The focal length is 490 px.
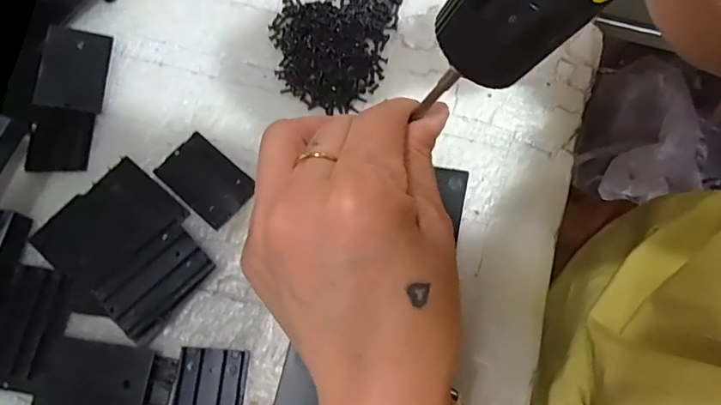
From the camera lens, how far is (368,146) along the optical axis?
0.498ft

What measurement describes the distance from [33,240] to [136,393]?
4.14 inches

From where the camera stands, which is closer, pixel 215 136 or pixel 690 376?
pixel 690 376

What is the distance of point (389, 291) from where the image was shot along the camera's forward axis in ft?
0.483

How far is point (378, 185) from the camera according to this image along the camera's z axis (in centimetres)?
14.4

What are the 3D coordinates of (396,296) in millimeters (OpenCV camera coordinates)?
(11, 28, 148)

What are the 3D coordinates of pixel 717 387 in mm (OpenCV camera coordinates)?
(122, 63, 168)

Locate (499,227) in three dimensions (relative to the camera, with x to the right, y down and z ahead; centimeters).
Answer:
(7.8, 1.4, 27.6)

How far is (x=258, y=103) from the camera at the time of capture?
1.004ft

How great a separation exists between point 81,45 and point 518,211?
0.284 metres

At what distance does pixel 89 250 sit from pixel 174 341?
71 millimetres

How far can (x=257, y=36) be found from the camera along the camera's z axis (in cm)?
31.8

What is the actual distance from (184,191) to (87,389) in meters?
0.113

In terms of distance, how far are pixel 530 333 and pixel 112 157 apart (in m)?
0.258

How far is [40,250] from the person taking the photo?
271 millimetres

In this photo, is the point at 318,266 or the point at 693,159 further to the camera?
the point at 693,159

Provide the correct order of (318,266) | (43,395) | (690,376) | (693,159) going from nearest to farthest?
1. (318,266)
2. (690,376)
3. (43,395)
4. (693,159)

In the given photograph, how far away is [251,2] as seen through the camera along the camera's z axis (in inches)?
12.81

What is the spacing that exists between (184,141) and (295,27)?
10.1cm

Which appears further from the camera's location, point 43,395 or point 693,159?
point 693,159

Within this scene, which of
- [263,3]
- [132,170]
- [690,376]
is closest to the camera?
[690,376]

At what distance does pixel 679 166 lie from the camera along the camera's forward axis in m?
0.913

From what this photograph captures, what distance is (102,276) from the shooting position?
0.268m
